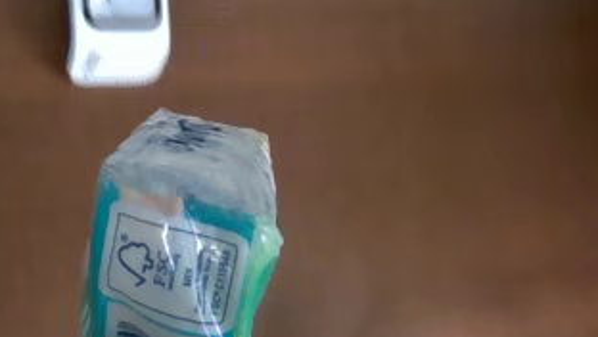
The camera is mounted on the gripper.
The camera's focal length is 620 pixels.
viewer distance to the crinkly teal-and-white barcoded packet at [181, 265]:
8 cm
nearer to lens (the spot at pixel [123, 292] / the spot at pixel [62, 92]):
the spot at pixel [123, 292]
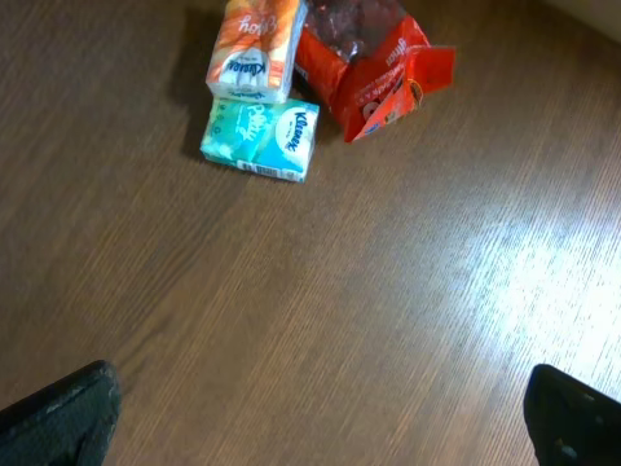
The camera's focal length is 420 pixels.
viewer distance to the spot at pixel [175, 363]:
30 cm
nearer to lens (the spot at pixel [202, 45] / the orange pack at [256, 45]):
the orange pack at [256, 45]
